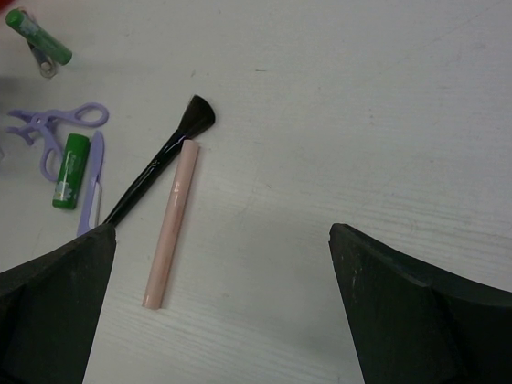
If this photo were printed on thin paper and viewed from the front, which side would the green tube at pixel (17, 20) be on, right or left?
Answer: left
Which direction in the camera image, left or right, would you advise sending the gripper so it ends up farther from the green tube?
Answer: right
